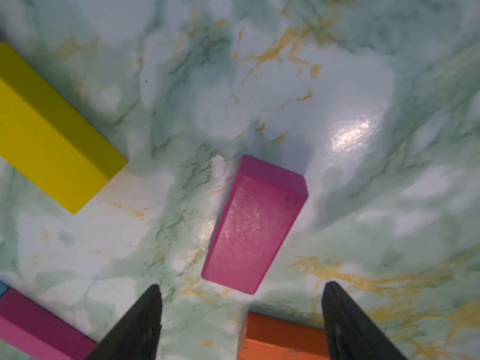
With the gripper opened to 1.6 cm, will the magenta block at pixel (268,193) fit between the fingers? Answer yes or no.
no
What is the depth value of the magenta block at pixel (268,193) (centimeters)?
That's 9.0 cm.
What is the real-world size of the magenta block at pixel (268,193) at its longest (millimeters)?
Roughly 60 mm at its longest.
